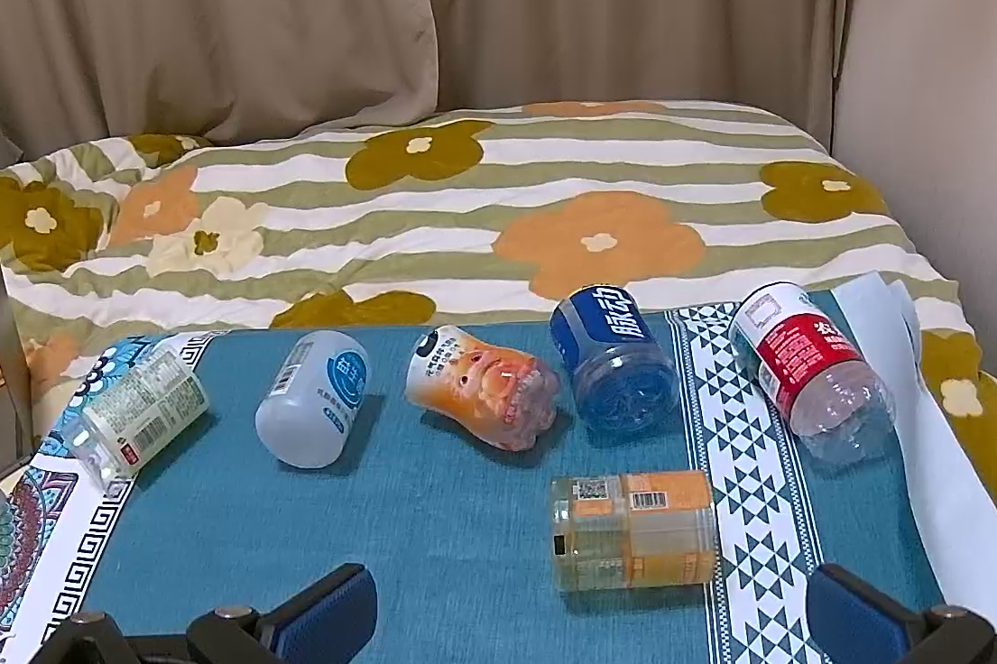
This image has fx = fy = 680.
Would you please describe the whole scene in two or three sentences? Six labelled plastic bottle pieces are spread out on a teal cloth with white patterned bands, and two dark gripper fingers with blue pads reach in from the bottom. Behind the cloth is a bed with a striped, flowered cover. Brown curtains hang at the back, beside a pale wall on the right.
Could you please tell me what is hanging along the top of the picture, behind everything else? Brown curtains
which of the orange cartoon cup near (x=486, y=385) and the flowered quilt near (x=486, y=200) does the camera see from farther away the flowered quilt
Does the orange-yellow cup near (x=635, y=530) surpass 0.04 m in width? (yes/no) yes
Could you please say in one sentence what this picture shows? Several cut-down plastic bottles with labels lie on a teal patterned cloth in front of a bed, with the gripper's jaws at the bottom edge.
